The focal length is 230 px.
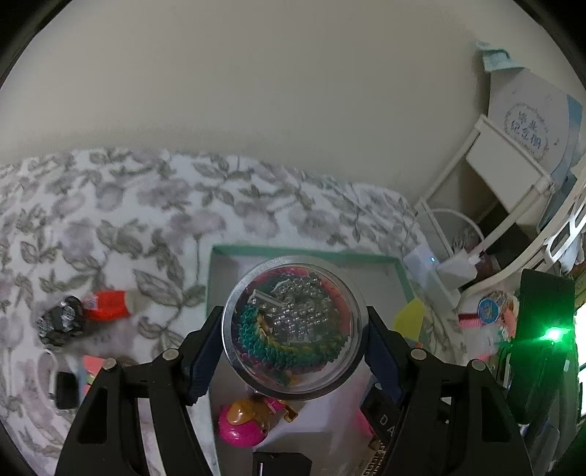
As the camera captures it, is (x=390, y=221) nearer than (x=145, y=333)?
No

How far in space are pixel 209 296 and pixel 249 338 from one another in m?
0.10

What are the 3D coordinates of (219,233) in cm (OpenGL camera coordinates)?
(-8.3, 2.1, -24.6)

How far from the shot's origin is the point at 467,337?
29.2 centimetres

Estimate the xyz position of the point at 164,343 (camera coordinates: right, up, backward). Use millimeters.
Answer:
(-111, -80, -163)

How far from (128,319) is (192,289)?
0.07 meters

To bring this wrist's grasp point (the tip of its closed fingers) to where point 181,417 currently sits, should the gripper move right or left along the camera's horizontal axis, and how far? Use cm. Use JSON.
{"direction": "left", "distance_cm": 3.0}

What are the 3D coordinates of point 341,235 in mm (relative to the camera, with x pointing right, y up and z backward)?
(69, 22, -307)

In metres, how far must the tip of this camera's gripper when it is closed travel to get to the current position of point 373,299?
0.16

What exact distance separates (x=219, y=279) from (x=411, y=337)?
183 millimetres

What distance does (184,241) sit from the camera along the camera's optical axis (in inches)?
8.84

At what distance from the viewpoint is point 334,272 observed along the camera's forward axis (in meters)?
0.11

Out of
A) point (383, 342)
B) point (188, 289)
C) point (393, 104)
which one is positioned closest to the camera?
point (383, 342)

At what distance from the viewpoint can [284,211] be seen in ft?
0.98

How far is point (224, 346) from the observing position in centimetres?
9.3

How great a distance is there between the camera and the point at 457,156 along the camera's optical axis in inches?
14.64

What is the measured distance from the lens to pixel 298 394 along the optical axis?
3.49 inches

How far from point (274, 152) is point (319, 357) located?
347 millimetres

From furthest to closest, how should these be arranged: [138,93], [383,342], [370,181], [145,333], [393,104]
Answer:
[370,181], [393,104], [138,93], [145,333], [383,342]

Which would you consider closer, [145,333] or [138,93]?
[145,333]

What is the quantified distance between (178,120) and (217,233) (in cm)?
22.1

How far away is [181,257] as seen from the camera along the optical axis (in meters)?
0.21

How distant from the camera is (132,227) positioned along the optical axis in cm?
20.5

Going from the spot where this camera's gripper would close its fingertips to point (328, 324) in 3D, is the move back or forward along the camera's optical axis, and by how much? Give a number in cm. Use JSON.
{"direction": "back", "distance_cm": 3.2}

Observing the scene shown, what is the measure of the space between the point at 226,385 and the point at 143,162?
1.064 feet

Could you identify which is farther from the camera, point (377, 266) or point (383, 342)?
point (377, 266)

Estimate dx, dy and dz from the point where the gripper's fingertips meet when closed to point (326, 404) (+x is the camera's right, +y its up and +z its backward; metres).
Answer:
(0.032, -0.106, -0.040)
